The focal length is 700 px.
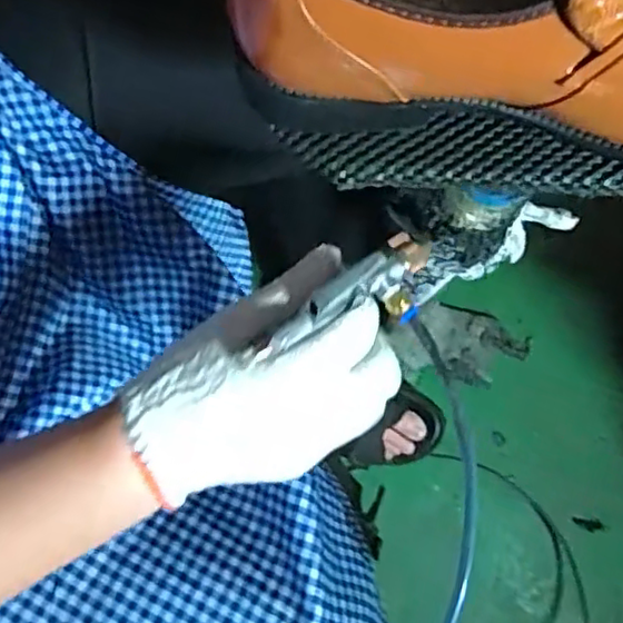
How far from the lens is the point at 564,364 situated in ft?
3.128

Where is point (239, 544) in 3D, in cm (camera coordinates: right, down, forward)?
(-4.7, 15.0, 45.7)

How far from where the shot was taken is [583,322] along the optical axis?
3.180ft

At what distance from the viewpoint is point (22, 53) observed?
479mm

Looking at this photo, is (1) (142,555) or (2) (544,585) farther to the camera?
(2) (544,585)

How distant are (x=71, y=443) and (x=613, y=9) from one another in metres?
0.285

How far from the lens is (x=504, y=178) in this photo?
29.9 cm

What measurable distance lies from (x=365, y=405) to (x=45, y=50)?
33.8cm

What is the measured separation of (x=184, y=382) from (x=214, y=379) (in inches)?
0.60

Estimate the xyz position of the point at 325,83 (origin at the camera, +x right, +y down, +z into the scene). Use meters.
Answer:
(0.005, -0.087, 0.266)

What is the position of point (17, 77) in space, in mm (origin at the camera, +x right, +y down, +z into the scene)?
(-193, -154, 454)

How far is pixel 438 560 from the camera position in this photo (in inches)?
35.68

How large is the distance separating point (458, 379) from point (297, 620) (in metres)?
0.554

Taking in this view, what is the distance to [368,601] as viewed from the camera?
494 millimetres

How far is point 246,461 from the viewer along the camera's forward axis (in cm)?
35.7

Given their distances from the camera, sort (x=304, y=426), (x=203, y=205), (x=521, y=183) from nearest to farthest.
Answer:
(x=521, y=183) → (x=304, y=426) → (x=203, y=205)

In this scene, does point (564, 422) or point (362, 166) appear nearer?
point (362, 166)

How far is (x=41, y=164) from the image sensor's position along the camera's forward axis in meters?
0.461

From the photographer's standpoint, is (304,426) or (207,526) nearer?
(304,426)

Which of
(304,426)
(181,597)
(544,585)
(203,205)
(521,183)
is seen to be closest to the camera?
(521,183)

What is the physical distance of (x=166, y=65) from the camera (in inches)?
19.05

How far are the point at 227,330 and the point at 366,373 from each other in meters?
0.072

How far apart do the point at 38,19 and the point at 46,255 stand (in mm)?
168
